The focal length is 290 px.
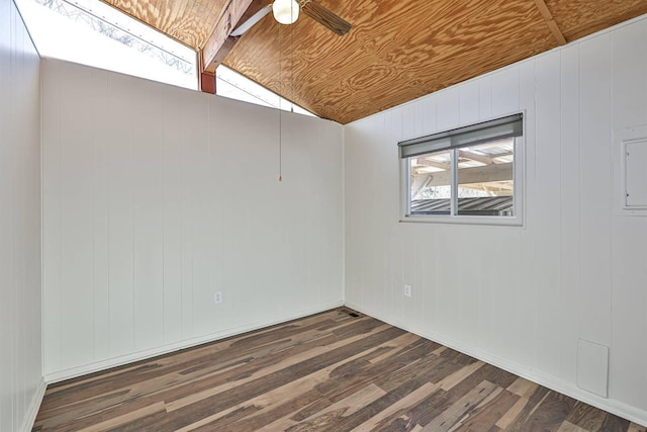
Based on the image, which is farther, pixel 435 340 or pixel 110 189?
pixel 435 340

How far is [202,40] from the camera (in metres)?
2.83

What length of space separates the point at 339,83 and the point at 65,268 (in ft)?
9.35

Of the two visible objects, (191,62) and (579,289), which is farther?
(191,62)

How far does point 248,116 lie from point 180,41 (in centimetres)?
93

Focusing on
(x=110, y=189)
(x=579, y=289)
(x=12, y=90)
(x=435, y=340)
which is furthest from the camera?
(x=435, y=340)

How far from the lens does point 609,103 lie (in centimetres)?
184

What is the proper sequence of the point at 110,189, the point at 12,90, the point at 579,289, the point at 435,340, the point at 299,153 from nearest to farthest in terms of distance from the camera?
the point at 12,90 → the point at 579,289 → the point at 110,189 → the point at 435,340 → the point at 299,153

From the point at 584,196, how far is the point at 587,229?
22 centimetres

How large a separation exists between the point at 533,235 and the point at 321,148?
2402 millimetres

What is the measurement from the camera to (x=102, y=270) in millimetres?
2354

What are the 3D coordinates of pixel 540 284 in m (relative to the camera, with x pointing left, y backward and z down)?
(-1.62, -2.16, 0.51)

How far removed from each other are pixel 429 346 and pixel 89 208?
316cm

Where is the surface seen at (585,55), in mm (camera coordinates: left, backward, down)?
(-1747, -1930, -1070)

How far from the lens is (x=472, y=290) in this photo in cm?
257

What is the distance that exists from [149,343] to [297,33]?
295cm

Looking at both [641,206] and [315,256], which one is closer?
[641,206]

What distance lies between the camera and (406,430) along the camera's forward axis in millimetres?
1710

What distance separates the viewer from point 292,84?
3176mm

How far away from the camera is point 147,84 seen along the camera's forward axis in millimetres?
2523

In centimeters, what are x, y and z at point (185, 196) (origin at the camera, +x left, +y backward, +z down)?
(129, -271, -18)

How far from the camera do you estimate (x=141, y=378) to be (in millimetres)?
2225

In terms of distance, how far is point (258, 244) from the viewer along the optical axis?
125 inches
